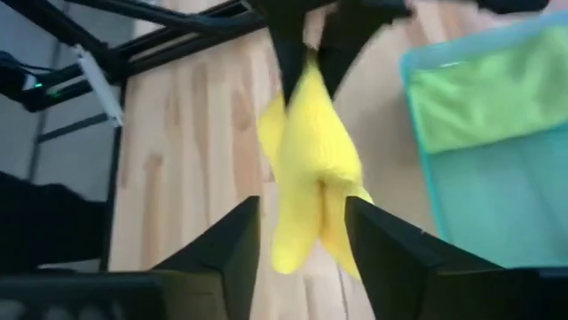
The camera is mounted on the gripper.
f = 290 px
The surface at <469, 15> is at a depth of 39.4 cm.
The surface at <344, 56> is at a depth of 14.4 cm.
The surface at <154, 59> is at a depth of 55.8 cm.
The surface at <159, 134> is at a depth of 51.2 cm.
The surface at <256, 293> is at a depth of 37.1 cm.
